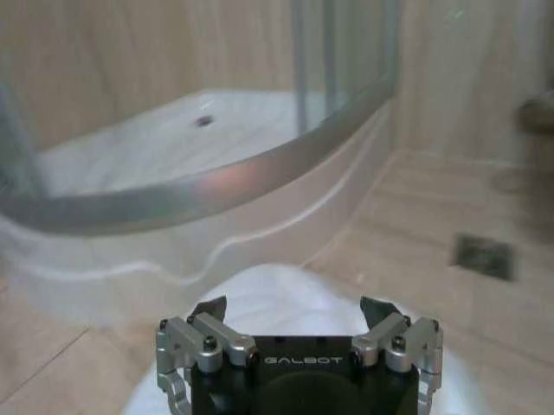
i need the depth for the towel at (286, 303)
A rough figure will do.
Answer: 36 cm
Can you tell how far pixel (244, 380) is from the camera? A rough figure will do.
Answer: 12 cm
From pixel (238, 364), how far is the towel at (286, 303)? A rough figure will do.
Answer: 24 cm
